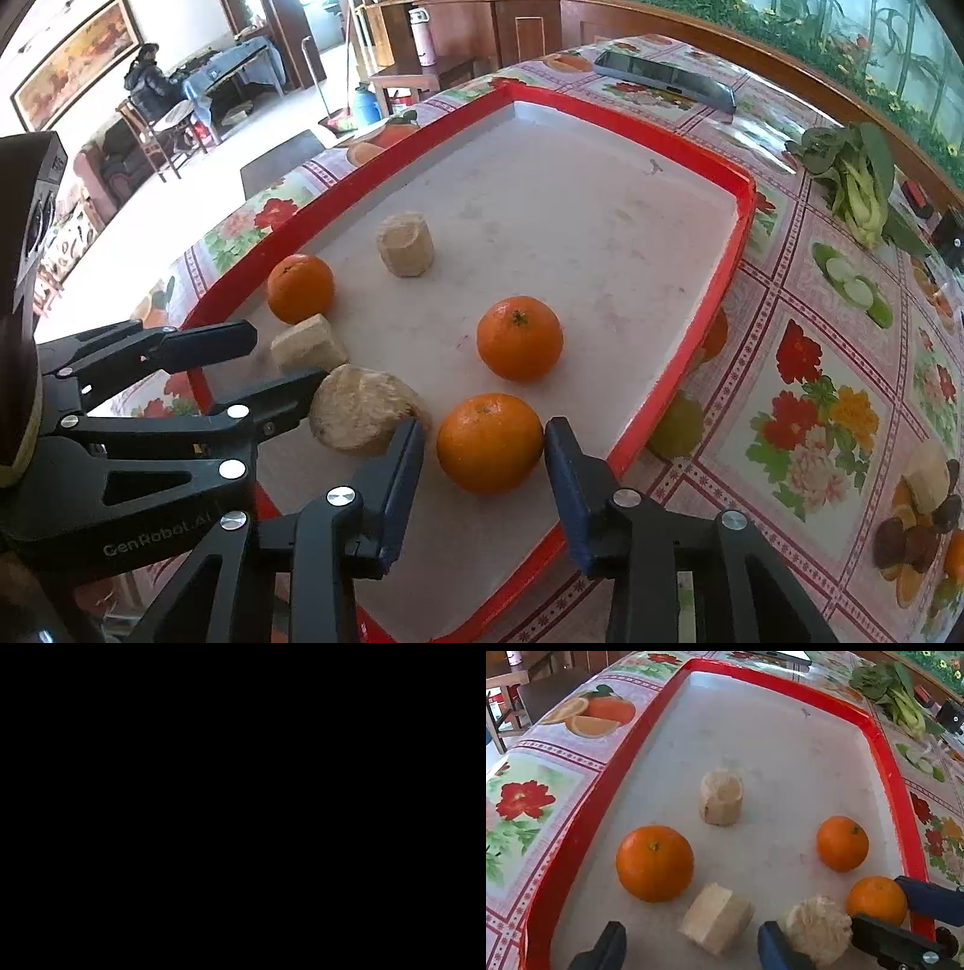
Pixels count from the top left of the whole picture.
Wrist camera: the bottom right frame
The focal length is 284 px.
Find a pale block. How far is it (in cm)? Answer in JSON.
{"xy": [717, 924], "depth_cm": 11.3}
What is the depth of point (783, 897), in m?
0.148
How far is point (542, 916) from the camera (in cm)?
11.2
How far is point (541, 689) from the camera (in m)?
0.760
